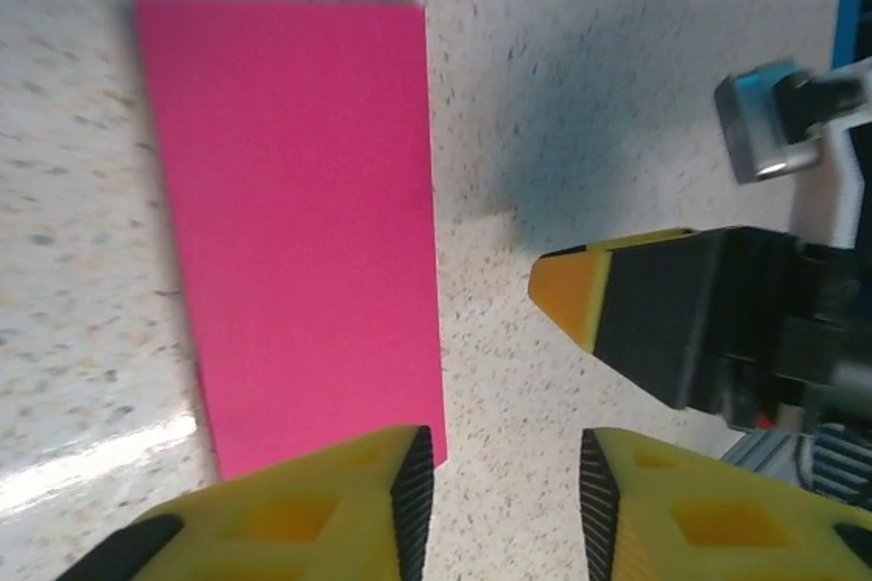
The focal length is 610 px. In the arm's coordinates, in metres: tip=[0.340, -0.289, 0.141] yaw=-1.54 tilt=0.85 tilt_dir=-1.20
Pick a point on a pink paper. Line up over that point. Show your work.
Pink paper: at (291, 106)
Where the gripper would land: (196, 282)
Offset right in the image ≈ 0.035 m
Offset up in the image ≈ 0.051 m
Image right, in the arm's axes = (cos(yaw), sin(yaw)) = (cos(-1.54), sin(-1.54)) = (0.031, -1.000)
Image up, in the arm's axes = (-sin(yaw), cos(yaw)) = (1.000, 0.031)
Move = offset right × image right + offset up × image up = 0.035 × (0.031, -1.000) + 0.051 × (1.000, 0.031) = (0.052, -0.033) m
New position = tip + move = (0.340, -0.289) + (0.052, -0.033) = (0.392, -0.322) m
Length of the move = √(0.052² + (-0.033)²) = 0.062 m
Lined up to begin with (within 0.02 m)? 0.062 ≥ 0.02, so no
